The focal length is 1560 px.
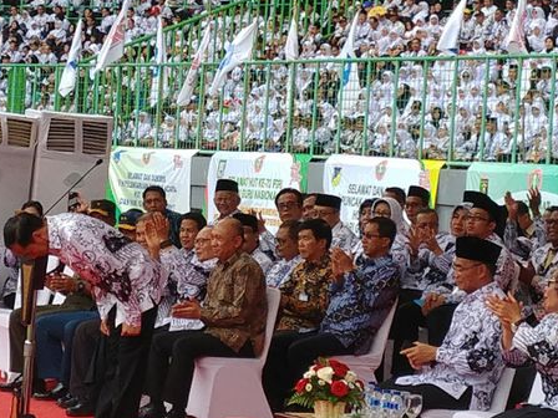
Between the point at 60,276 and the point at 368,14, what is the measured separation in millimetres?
12876

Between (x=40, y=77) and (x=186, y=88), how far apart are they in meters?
4.35

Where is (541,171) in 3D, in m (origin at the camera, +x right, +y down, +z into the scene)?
(2.70, -0.39, 15.97)

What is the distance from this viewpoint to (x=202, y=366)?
33.9 ft

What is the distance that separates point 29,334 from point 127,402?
70 cm

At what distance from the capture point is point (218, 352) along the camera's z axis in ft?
33.8

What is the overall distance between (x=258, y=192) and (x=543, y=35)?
13.6 feet

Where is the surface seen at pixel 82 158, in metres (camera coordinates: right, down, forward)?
(-1.93, -0.50, 15.44)

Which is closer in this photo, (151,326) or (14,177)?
(151,326)

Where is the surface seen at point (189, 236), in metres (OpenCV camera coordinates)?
(-0.66, 0.21, 11.66)

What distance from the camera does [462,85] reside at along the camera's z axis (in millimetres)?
17517

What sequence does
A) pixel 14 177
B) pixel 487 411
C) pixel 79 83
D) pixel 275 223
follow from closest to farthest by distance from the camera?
pixel 487 411 → pixel 14 177 → pixel 275 223 → pixel 79 83

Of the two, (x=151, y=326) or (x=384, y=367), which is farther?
(x=384, y=367)

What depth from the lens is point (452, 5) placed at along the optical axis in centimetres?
2289

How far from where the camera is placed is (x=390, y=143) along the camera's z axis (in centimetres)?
1826

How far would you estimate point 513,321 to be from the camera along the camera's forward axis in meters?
7.68

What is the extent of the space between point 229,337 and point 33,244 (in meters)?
2.17

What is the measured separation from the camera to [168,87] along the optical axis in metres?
21.9

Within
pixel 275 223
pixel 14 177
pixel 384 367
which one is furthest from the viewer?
pixel 275 223

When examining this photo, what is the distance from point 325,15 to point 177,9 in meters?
5.50

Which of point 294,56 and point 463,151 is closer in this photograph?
point 463,151

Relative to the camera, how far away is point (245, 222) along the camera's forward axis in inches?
452

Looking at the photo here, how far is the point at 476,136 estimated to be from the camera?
17.2m
